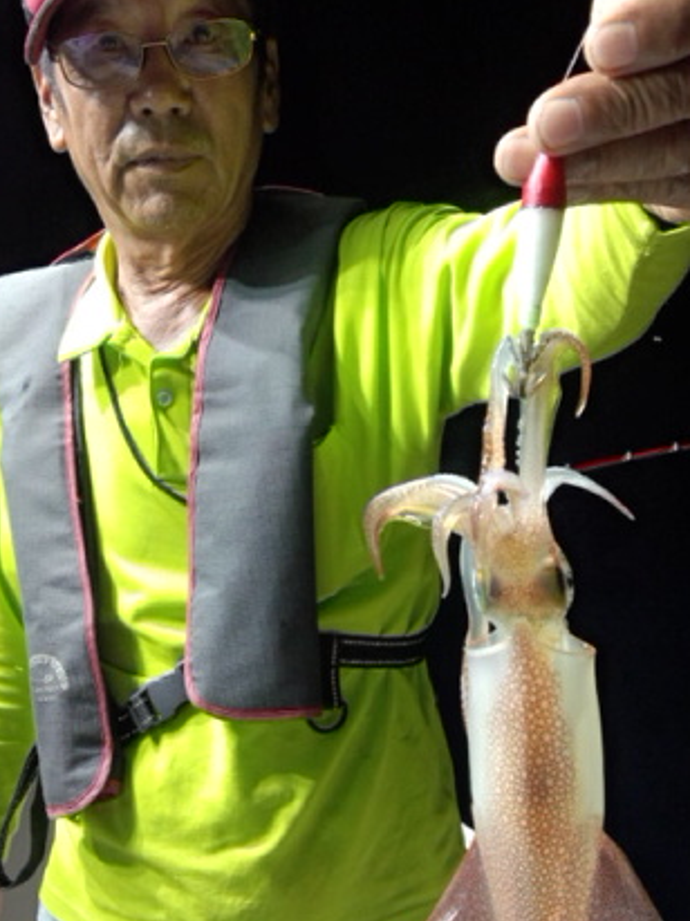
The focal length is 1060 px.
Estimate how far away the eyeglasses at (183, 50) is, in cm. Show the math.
Edges: (48, 58), (256, 37)
Real span ≈ 15.7 cm
Span in the image = √((256 - 48)² + (58 - 37)²) = 209 px
Depth = focal length · real span / span in the image = 1060 · 15.7 / 209 = 79.6 cm
